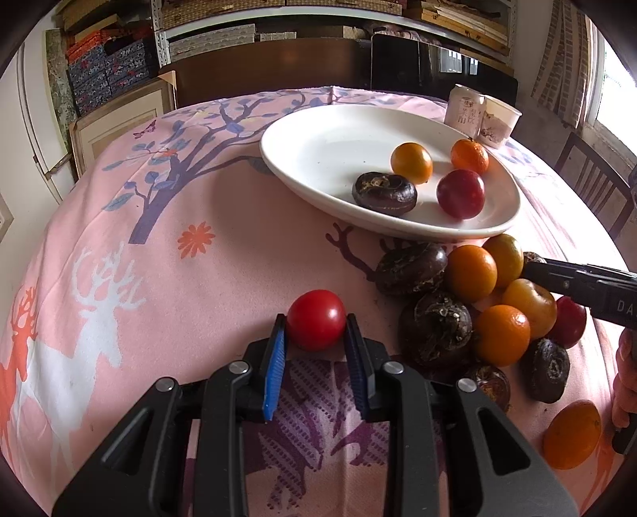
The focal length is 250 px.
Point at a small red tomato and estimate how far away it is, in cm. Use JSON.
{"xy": [317, 324], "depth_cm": 10.4}
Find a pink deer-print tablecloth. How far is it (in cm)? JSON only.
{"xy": [199, 278], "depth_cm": 14.7}
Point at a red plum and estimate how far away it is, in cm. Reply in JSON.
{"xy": [461, 194], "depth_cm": 15.1}
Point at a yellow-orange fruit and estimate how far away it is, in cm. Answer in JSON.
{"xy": [411, 163], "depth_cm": 17.9}
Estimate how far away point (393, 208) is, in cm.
15.5
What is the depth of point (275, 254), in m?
0.160
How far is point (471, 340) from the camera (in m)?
0.102
